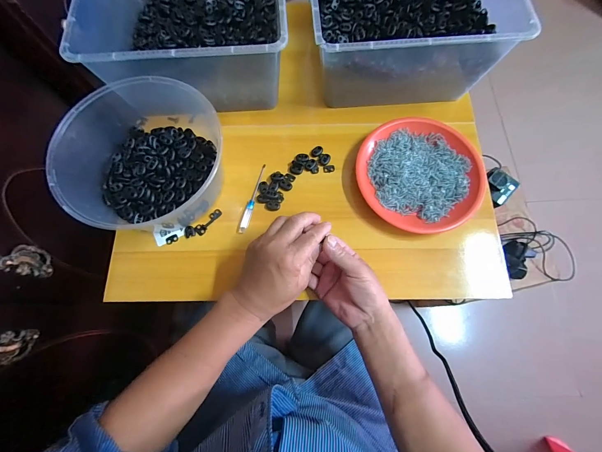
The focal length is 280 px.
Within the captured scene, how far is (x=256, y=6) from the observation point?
1.655 ft

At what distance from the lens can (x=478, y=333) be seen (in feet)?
2.777

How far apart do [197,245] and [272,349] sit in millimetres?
224

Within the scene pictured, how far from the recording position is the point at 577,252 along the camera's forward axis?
4.797 feet

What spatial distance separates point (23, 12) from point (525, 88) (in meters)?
2.236

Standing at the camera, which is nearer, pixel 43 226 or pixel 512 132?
pixel 43 226

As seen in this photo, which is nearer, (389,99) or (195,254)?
(195,254)

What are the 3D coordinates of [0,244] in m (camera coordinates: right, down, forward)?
(-0.392, 0.024, 0.370)

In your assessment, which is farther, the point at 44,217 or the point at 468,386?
the point at 468,386

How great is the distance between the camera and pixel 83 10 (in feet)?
1.336

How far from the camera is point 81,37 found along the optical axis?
396 mm

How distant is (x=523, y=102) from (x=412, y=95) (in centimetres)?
179.2

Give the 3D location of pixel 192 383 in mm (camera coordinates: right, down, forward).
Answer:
(-118, 171, 311)

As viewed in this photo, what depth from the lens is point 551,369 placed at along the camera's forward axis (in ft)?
2.734

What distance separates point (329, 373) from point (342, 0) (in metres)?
0.643

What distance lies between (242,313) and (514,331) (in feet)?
2.895

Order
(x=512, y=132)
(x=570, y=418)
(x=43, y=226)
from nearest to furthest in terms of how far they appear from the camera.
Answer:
(x=43, y=226), (x=570, y=418), (x=512, y=132)

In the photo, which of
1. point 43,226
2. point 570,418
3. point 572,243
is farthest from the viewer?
point 572,243

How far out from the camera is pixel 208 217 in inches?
17.73

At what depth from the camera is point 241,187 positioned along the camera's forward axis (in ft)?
1.521

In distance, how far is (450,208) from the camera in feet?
1.448

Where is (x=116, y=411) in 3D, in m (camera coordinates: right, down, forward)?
(-0.190, 0.190, 0.293)

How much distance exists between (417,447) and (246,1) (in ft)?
2.317
